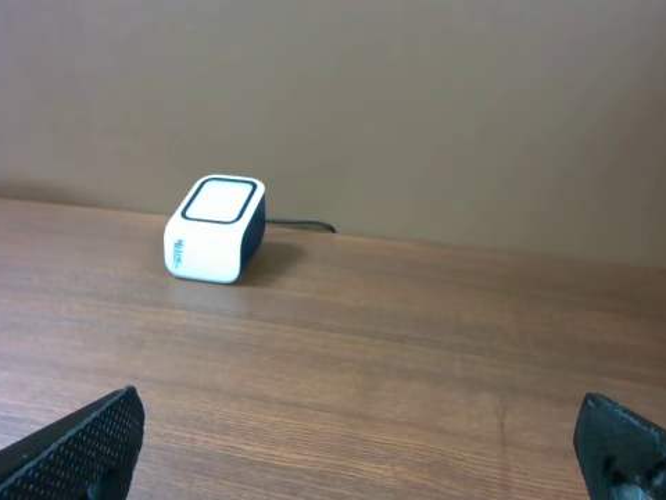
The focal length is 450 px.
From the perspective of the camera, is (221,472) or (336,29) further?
(336,29)

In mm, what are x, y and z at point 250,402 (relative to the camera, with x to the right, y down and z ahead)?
(-63, 117, 351)

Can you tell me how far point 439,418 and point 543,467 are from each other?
0.253 feet

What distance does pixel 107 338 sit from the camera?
0.420 m

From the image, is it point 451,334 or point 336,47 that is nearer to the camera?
point 451,334

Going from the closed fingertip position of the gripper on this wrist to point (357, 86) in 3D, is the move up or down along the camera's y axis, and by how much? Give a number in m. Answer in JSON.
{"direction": "up", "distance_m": 0.238}

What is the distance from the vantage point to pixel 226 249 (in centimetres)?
49.4

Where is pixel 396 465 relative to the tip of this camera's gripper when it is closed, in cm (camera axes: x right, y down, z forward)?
(3.7, 11.1, 20.5)

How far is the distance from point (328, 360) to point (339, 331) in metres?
0.044

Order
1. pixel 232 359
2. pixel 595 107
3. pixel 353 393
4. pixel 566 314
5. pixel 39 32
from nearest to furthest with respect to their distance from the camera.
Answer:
pixel 353 393 < pixel 232 359 < pixel 566 314 < pixel 595 107 < pixel 39 32

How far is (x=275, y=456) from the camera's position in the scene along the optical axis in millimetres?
306

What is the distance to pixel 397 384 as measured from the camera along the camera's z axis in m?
0.371

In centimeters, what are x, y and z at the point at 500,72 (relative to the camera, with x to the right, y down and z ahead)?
(19.8, -20.9, 51.8)

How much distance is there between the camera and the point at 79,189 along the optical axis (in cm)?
71.3

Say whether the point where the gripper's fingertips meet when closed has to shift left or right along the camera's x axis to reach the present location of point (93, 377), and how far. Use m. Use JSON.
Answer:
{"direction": "left", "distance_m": 0.198}

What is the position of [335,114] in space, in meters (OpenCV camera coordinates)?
(0.004, -0.175, 0.581)

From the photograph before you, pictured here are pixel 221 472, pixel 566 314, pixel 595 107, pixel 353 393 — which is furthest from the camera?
pixel 595 107

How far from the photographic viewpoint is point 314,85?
57.0cm

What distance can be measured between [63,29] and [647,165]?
76.7cm

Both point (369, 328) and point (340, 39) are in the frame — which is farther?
point (340, 39)

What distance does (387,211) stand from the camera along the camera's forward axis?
2.051 ft

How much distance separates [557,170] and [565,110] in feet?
0.241

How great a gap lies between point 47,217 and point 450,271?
0.578 metres

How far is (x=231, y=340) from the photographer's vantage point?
42.0 cm

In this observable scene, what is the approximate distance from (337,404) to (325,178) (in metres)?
0.350

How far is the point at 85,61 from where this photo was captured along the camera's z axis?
0.620 meters

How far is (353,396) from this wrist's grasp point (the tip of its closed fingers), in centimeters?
27.7
